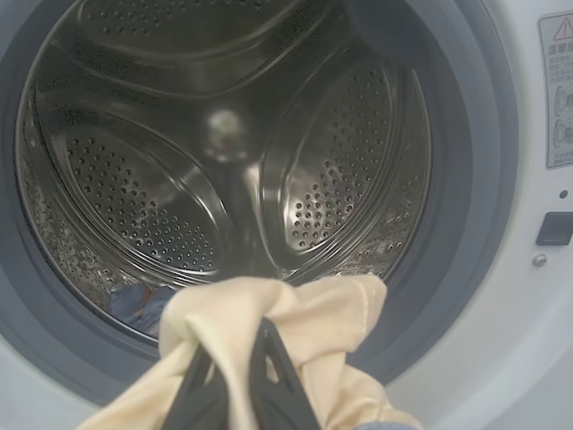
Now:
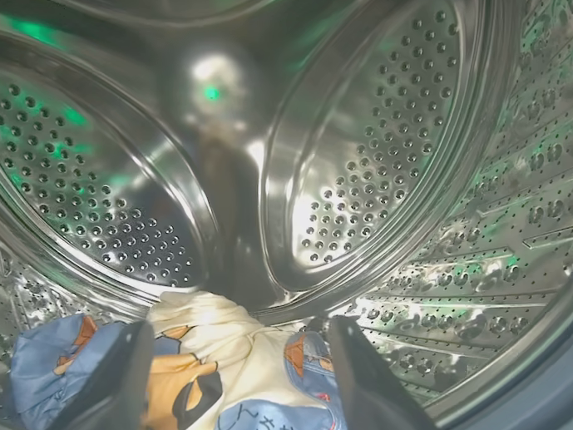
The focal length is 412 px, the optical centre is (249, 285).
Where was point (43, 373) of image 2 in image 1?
[129, 314]
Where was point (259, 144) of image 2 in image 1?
[255, 166]
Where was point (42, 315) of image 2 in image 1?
[117, 289]
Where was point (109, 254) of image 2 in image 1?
[155, 249]
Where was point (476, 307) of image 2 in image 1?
hidden
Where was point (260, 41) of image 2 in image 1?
[253, 99]
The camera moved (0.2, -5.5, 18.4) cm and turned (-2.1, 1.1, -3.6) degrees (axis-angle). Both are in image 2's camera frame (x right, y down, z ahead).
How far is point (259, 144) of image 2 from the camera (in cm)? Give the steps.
Match in image 1: (255, 166)
Lens distortion: small
Without the rotation = (255, 166) rotated by (2.1, -1.1, 3.6) degrees = (255, 150)
Disparity in y = 150 - 144 = 6 px, too small to triangulate
Estimated depth ≈ 39.9 cm
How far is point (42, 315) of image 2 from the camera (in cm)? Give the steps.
Match in image 1: (117, 289)
Lens distortion: small
Without the rotation = (117, 289) rotated by (2.1, -1.1, 3.6) degrees = (109, 265)
Disparity in x = 109 - 42 = 67 px
Pixels from centre = 109 - 249 = -140 px
Depth = (focal length × move right - pixels from centre × move ahead) / disparity = (412 × 0.2 - (-140) × 18.4) / 67 = (82.4 - (-2576)) / 67 = 2658.4 / 67 = 39.7 cm
